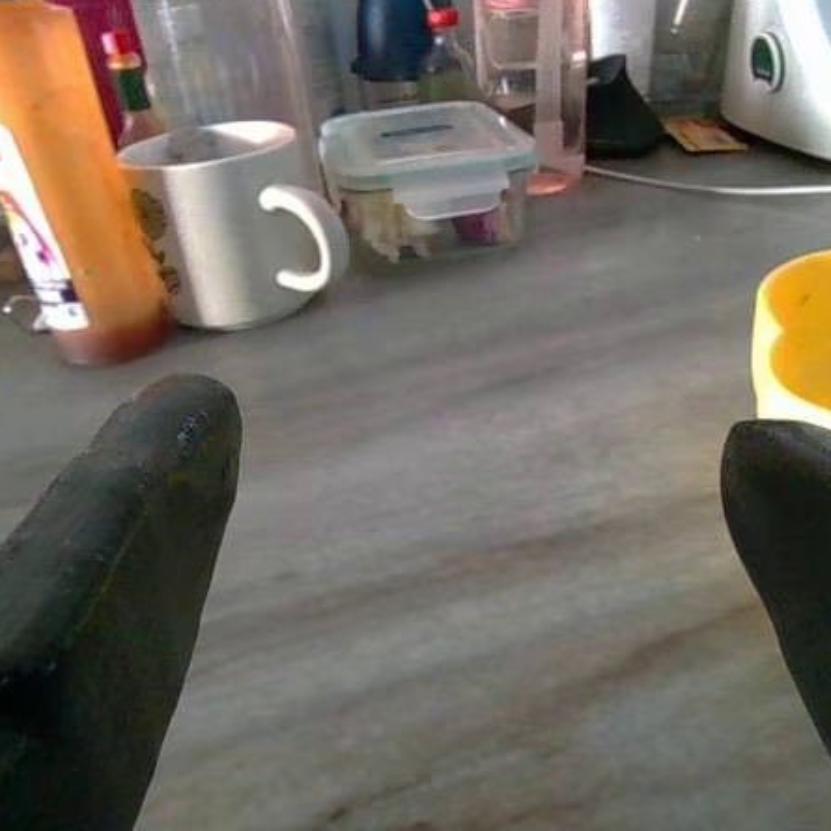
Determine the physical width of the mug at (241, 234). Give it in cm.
8.1 cm
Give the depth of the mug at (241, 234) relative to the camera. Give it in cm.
33.9 cm
